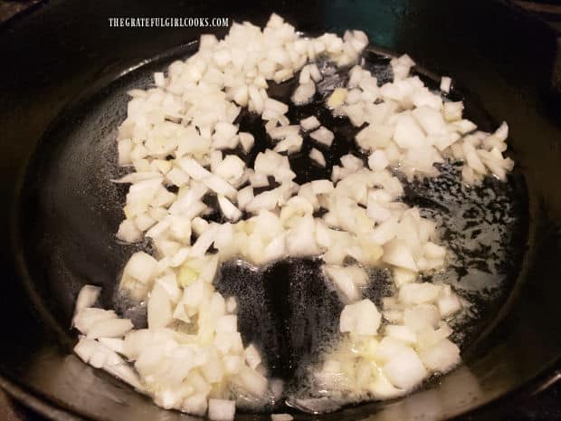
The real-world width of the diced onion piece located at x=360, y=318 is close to 12 mm.
